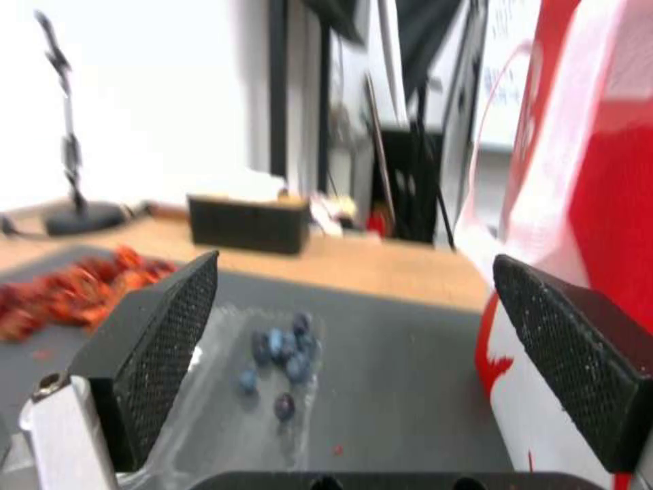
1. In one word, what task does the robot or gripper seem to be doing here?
Packing
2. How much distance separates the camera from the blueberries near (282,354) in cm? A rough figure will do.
38
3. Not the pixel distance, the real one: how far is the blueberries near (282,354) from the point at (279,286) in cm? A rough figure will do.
17
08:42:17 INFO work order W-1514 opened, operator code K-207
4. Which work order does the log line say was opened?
The log line says work order W-1514 was opened.
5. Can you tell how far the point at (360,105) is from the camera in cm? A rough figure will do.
256
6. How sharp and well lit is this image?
The image is brightly lit, with a washed-out wall and a soft, blurry background.
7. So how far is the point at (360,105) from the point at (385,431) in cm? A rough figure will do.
246
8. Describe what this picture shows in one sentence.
A gripper's two black textured fingers reach over a dark grey surface with blueberries on clear plastic, a pile of reddish-orange items on the left and a red and white bag on the right.
